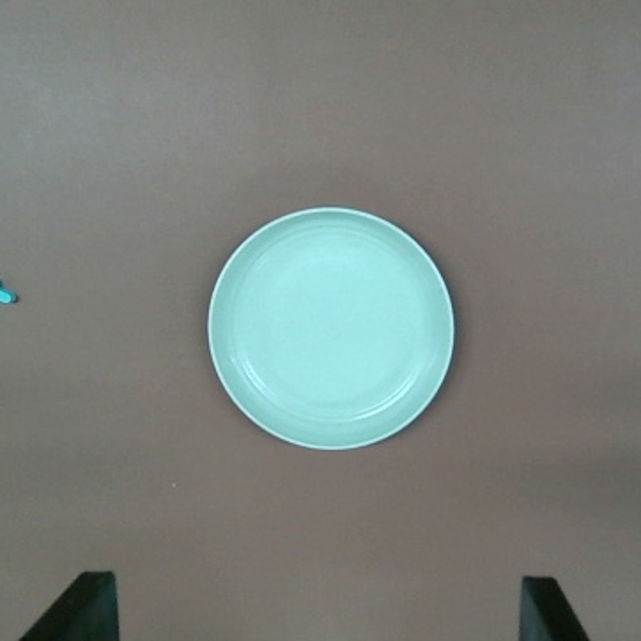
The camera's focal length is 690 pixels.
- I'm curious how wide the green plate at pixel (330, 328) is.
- 20.0 centimeters
